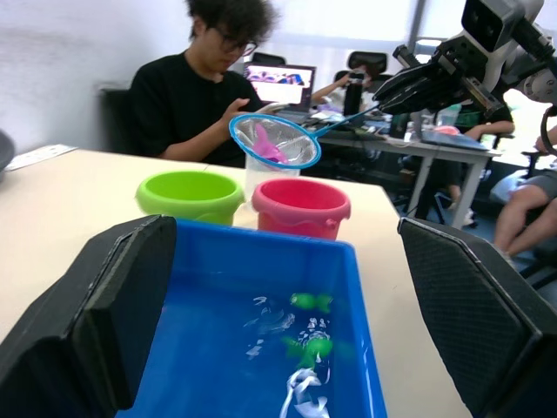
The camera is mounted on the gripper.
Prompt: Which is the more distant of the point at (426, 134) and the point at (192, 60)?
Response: the point at (426, 134)

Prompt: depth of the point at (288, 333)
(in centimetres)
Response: 29.3 cm

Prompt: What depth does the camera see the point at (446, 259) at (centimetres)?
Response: 7.3 cm

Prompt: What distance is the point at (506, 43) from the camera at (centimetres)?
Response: 29.5 cm

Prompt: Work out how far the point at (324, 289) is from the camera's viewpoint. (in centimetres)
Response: 32.5 cm

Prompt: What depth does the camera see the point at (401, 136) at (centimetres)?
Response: 128.7 cm

